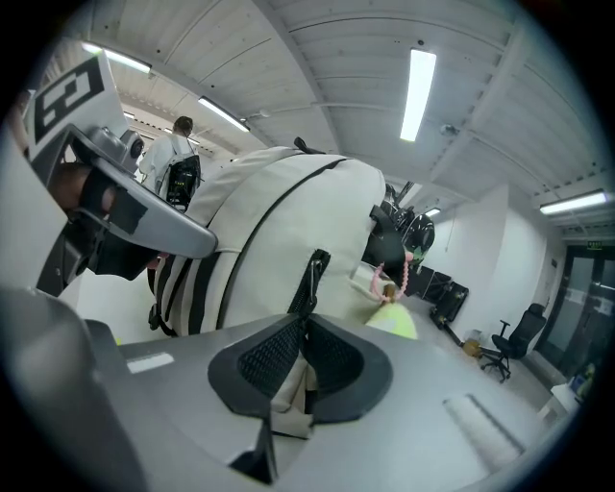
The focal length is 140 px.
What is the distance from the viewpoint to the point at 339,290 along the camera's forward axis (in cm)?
11.1

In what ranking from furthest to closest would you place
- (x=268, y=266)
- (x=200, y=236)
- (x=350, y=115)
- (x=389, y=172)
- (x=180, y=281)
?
(x=389, y=172) → (x=350, y=115) → (x=180, y=281) → (x=268, y=266) → (x=200, y=236)

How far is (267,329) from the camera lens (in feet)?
0.256

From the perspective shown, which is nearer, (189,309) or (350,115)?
(189,309)

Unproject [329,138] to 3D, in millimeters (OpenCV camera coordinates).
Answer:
(452, -2020, 2415)

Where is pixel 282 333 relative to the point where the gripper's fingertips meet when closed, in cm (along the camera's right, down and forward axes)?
(-0.7, 0.3, -2.7)

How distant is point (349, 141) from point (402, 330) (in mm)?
3297

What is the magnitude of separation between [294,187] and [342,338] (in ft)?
0.472

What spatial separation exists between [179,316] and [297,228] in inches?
7.38

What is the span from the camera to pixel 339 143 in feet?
8.547

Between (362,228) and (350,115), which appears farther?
(350,115)

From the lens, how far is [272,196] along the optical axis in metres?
0.143

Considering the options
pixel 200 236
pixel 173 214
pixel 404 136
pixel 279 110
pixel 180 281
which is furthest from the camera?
pixel 279 110

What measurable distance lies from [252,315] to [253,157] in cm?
24.7

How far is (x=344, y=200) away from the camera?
0.448 ft

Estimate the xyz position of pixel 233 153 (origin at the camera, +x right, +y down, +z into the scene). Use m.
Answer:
(-2.275, -2.859, 3.868)

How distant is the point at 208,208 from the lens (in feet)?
0.517

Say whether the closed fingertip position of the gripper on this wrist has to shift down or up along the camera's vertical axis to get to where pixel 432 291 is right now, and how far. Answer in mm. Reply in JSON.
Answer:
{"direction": "down", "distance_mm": 968}

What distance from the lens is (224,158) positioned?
431.3cm

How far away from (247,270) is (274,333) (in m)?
0.063

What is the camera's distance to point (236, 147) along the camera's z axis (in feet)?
12.312

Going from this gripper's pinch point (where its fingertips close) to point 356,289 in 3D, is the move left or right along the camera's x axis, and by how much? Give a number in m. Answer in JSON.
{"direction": "right", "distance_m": 0.050}

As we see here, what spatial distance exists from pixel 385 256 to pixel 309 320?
92 millimetres

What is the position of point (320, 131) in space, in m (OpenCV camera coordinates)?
(0.285, -2.169, 2.371)

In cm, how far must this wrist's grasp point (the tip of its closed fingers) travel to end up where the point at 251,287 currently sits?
4.3

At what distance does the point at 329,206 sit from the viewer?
0.134m

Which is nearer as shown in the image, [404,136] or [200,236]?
[200,236]
